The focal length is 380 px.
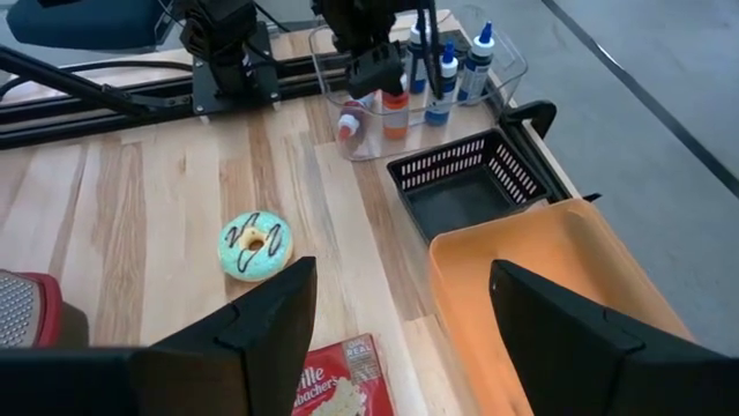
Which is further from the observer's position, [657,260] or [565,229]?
[657,260]

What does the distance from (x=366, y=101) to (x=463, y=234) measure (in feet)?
0.827

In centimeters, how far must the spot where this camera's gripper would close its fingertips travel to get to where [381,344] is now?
29.5

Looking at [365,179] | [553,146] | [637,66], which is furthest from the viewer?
[637,66]

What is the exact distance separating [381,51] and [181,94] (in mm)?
373

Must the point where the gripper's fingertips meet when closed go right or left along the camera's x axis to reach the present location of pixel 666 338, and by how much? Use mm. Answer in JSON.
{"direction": "right", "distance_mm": 39}

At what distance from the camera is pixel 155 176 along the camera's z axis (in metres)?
0.500

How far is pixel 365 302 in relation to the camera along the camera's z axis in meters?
0.405

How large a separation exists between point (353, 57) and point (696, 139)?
6.675 ft

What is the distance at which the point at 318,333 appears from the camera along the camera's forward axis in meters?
0.386

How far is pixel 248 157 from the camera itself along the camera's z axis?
51.7cm

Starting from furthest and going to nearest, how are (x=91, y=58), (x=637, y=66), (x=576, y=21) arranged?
1. (x=576, y=21)
2. (x=637, y=66)
3. (x=91, y=58)

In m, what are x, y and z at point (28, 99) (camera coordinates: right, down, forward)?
(-0.512, -0.165, 0.559)

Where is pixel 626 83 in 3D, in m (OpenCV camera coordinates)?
(1.343, -0.658, 1.948)

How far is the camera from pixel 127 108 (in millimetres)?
522

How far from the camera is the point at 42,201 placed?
476 millimetres

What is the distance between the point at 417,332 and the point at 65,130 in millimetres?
555

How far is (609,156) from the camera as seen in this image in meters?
1.667

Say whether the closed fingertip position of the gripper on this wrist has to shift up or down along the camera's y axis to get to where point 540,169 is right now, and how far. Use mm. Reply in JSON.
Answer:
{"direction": "up", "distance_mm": 70}

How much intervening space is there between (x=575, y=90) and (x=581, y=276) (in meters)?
1.842

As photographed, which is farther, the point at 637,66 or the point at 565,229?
the point at 637,66

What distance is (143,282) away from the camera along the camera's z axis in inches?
16.37

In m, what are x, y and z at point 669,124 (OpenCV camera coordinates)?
(1.429, -0.408, 1.777)

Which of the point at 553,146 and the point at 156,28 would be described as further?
the point at 553,146

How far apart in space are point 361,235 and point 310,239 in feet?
0.203

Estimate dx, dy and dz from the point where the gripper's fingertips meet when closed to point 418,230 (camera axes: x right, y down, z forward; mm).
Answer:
(48, 6, 342)

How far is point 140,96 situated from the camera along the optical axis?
0.532 m
